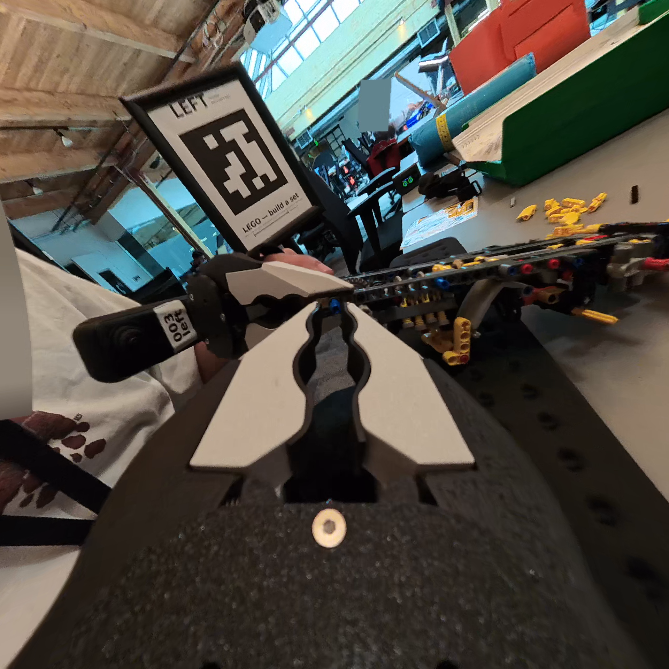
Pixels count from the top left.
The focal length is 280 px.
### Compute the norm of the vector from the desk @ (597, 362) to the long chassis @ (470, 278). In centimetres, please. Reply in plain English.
The Euclidean distance from the desk @ (597, 362) to the long chassis @ (470, 278) measures 10.0 centimetres.

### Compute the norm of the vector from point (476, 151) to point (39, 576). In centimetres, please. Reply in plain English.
The Euclidean distance from point (476, 151) to point (39, 576) measures 73.4 centimetres.

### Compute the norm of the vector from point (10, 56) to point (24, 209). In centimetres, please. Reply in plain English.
The Euclidean distance from point (10, 56) to point (24, 209) measures 284.6 centimetres.

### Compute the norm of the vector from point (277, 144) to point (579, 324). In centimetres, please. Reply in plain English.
The Euclidean distance from point (277, 144) to point (579, 324) measures 62.8 centimetres.

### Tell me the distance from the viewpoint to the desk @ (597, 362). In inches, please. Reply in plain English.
Measured from the camera, the desk @ (597, 362) is 6.9 inches away.

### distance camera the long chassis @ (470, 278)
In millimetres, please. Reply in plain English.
The estimated depth of the long chassis @ (470, 278) from the camera is 161 millimetres.

